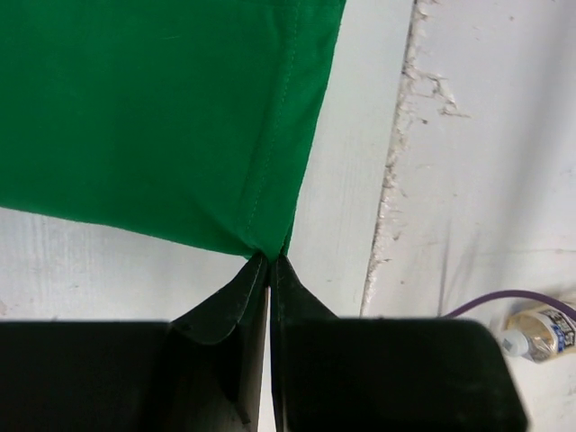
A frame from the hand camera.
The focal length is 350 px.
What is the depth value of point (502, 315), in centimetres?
Relative to the camera, point (502, 315) sits at a depth of 45.5 cm.

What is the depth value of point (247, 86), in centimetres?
Relative to the camera, point (247, 86) sits at a depth of 22.2 cm.

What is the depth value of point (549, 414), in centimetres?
Relative to the camera, point (549, 414) sits at a depth of 59.1 cm.

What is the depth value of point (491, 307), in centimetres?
Relative to the camera, point (491, 307) sits at a depth of 44.1 cm.

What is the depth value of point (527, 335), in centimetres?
Relative to the camera, point (527, 335) sits at a depth of 42.1 cm.

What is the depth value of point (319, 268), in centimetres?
Relative to the camera, point (319, 268) sits at a depth of 31.2 cm.

